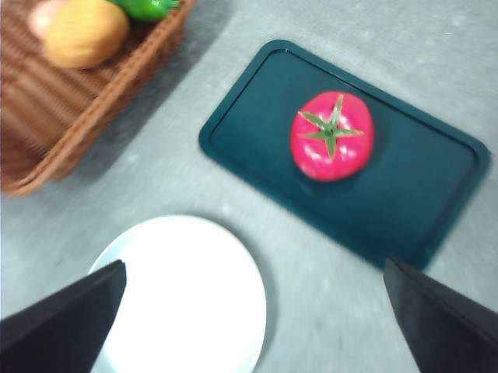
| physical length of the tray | 26.2 centimeters |
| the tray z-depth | 34.0 centimeters |
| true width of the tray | 15.8 centimeters |
